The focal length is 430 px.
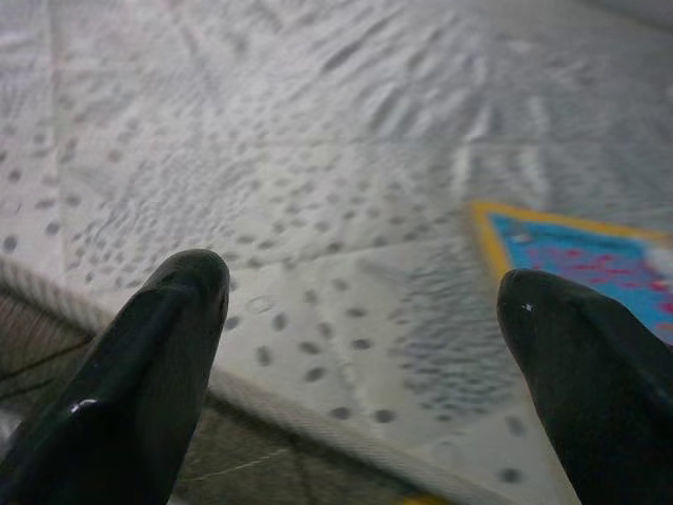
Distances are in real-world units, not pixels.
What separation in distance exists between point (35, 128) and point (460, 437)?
28.0cm

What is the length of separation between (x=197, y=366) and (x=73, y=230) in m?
0.161

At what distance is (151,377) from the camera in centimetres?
6.0

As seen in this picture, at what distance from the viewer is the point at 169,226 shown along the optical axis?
21.7 centimetres

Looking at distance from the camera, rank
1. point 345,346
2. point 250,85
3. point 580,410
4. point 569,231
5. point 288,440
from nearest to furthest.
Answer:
point 580,410 < point 288,440 < point 345,346 < point 569,231 < point 250,85

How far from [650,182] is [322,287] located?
1.244ft

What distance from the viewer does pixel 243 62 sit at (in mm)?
369

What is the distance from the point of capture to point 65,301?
17.6 cm

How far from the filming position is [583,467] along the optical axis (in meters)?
0.071

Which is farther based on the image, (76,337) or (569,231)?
(569,231)

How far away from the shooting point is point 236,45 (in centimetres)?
39.0

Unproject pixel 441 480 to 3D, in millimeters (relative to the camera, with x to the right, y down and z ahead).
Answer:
(38, 87, 162)

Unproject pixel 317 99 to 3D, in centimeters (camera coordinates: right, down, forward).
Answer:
(-2.0, -12.7, 35.2)

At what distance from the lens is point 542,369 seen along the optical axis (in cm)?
8.3

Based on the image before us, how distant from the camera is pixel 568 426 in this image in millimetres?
75

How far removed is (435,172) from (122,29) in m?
0.293

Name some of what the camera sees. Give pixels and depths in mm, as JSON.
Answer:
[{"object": "book", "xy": [589, 259], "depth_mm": 278}]

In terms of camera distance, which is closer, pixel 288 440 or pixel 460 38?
pixel 288 440
